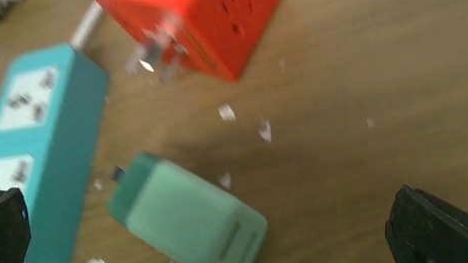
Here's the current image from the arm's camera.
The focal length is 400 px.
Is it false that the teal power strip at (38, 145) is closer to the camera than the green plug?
Yes.
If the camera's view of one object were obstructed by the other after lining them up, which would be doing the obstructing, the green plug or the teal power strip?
The green plug.
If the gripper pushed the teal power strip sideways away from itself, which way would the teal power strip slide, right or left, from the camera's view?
Left.
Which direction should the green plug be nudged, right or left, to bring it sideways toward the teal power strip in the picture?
Left.
